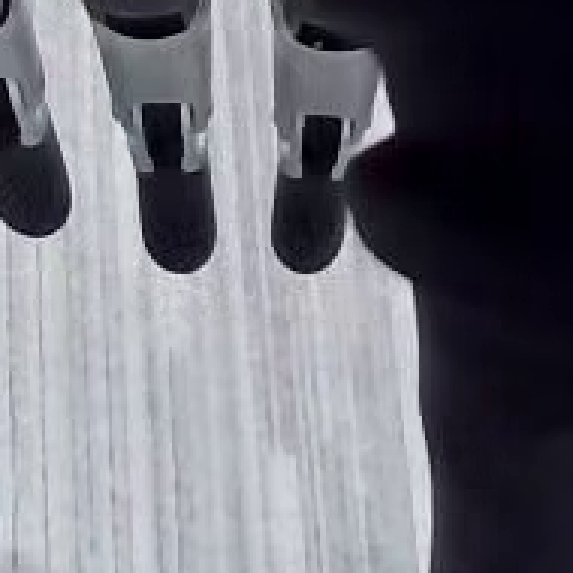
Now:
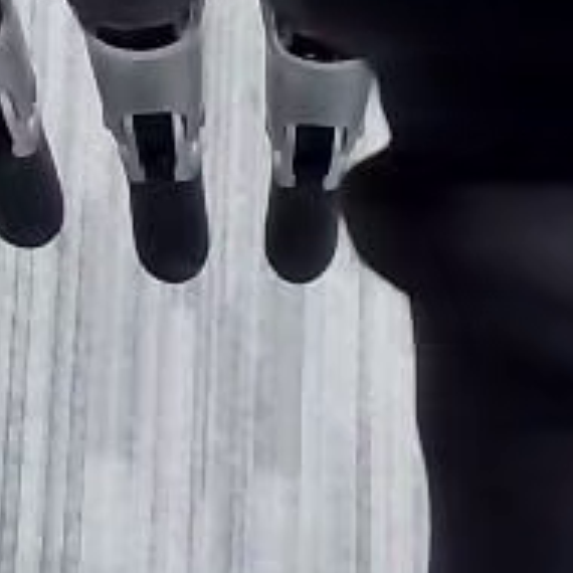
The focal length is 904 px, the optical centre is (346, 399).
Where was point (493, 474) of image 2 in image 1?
on the gripper
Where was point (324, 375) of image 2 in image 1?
hidden
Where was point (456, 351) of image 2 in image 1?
on the gripper
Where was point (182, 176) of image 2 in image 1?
on the gripper
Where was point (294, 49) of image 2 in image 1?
on the gripper
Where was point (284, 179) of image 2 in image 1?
on the gripper
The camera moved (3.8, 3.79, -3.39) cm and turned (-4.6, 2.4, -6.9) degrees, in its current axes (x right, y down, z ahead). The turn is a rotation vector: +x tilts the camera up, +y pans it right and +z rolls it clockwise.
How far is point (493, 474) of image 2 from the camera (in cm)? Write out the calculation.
In image 1: it moves with the camera, so can't triangulate
Depth by eye ~ 7.0 cm
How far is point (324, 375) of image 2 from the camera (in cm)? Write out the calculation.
In image 1: hidden, so can't triangulate
Depth by eye ~ 55.5 cm
